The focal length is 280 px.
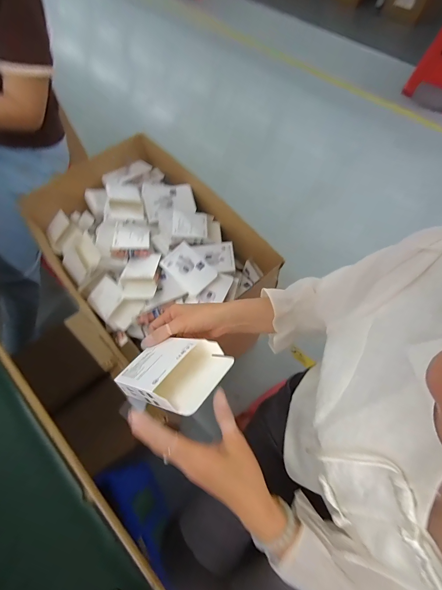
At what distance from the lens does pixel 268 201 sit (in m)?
2.044

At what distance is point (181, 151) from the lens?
7.262 ft

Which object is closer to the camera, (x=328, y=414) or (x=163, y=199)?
(x=328, y=414)

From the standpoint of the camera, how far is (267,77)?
166.7 centimetres

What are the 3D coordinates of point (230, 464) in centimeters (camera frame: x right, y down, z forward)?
(0.9, 17.2, 27.4)

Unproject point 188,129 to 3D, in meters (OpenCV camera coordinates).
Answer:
(-0.248, -1.215, 2.083)

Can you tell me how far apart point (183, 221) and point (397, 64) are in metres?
2.160

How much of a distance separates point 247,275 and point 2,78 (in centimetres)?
74.7

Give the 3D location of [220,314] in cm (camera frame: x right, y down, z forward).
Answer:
(-0.2, 2.7, 37.9)

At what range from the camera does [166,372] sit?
30.4cm

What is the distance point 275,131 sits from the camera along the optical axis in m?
1.787

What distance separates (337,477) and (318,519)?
0.072 meters

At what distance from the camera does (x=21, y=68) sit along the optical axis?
2.158 feet

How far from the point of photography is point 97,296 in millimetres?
692

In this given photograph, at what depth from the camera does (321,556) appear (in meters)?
0.262

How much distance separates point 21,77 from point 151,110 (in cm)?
167.5

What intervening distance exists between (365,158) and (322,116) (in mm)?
346

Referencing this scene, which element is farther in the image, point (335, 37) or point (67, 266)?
point (335, 37)

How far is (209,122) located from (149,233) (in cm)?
158.9

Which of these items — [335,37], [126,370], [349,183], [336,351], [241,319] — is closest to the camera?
[336,351]

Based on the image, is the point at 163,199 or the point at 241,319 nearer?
the point at 241,319

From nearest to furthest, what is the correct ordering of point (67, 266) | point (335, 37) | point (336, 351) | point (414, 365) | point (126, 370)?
1. point (414, 365)
2. point (336, 351)
3. point (126, 370)
4. point (67, 266)
5. point (335, 37)

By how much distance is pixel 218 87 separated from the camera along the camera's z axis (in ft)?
5.962
